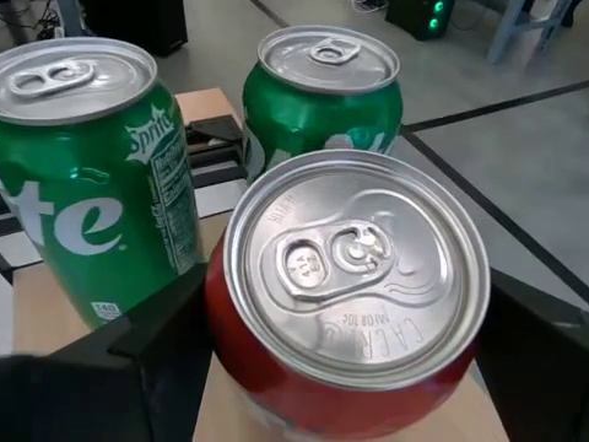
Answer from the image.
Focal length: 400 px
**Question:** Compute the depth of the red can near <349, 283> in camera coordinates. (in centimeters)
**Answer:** 7.7 cm

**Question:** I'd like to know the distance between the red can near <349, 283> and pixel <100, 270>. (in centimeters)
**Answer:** 10.9 cm

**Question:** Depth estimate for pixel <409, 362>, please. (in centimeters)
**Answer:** 7.3 cm

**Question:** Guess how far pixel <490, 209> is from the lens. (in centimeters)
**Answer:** 172.8 cm

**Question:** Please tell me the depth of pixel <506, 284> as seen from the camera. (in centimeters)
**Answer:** 9.0 cm

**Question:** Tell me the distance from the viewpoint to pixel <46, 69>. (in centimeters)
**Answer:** 12.5 cm

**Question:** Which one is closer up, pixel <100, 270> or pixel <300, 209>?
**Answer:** pixel <300, 209>

